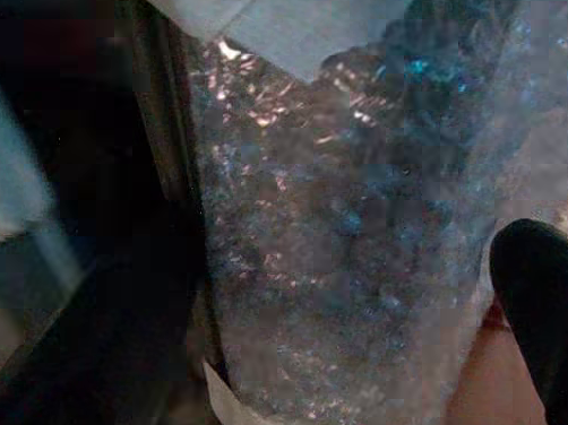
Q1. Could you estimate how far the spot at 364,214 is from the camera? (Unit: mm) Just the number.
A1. 85

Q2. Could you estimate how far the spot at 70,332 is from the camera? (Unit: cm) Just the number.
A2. 6.3

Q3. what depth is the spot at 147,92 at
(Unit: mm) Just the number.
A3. 76

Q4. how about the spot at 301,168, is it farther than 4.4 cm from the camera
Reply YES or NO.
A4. YES

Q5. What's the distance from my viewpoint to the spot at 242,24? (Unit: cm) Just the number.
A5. 6.8

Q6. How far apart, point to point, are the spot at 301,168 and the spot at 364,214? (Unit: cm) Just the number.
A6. 1.5

